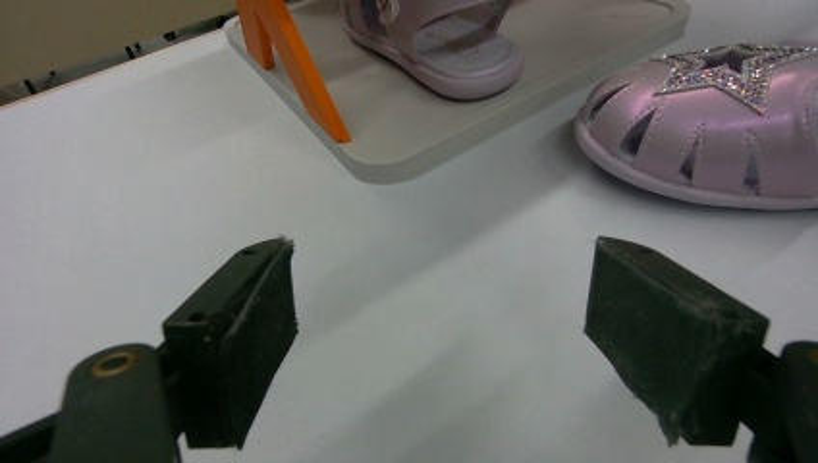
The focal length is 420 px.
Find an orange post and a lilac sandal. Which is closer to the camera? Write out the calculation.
Orange post: at (269, 24), depth: about 20.1 cm
Lilac sandal: at (693, 124), depth: about 15.0 cm
Comparison: 15.0 < 20.1
Closer: lilac sandal
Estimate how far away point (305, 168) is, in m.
0.21
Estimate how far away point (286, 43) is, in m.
0.20
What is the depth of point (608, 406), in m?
0.12
